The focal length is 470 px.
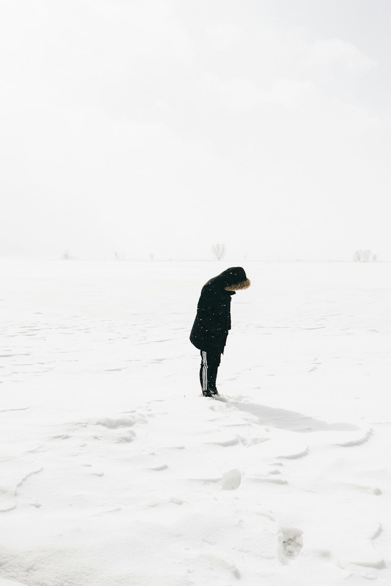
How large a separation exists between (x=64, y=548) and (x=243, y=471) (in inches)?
55.7

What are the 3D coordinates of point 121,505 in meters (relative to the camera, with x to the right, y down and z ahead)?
(-0.42, 1.23, 2.76)

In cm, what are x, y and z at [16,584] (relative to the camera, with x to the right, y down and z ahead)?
(-77, 126, 210)

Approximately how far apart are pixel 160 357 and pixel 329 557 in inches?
220

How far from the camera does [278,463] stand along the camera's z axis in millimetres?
3468

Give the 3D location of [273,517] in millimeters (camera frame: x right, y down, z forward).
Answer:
(446, 1286, 2686)

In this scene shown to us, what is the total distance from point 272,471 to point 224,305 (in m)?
2.43

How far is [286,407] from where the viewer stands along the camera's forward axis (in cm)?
500

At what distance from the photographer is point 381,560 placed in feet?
7.44

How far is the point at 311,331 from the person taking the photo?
10.3 meters

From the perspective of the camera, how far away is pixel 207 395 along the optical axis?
540 centimetres

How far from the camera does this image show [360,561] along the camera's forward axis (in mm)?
2273

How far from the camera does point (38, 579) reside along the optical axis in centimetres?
213

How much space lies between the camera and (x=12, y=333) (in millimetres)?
9415

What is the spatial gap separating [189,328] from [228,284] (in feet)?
18.5

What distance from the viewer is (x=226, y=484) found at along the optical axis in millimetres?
3131
